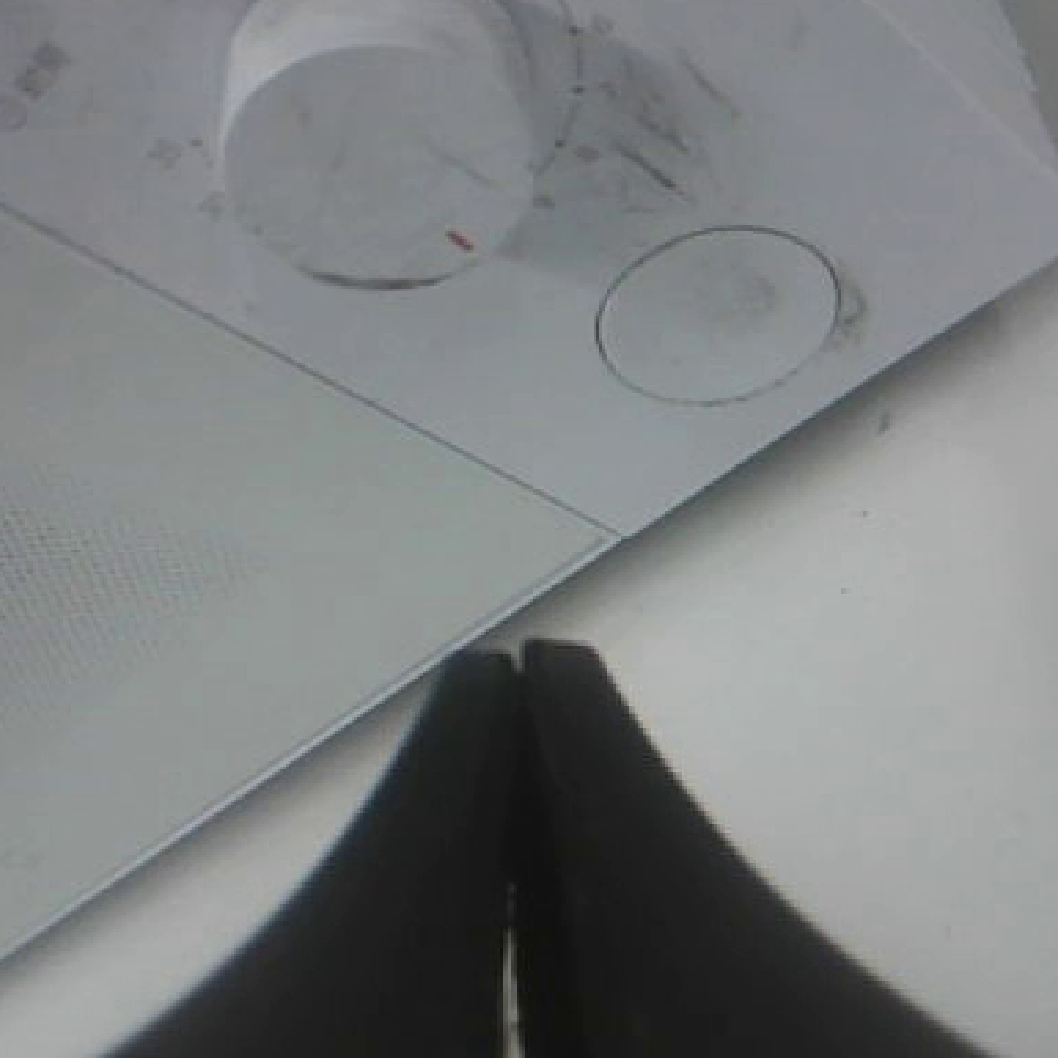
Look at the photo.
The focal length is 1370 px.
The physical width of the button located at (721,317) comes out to 3.5 cm.
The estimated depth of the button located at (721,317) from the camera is 20.2 cm.
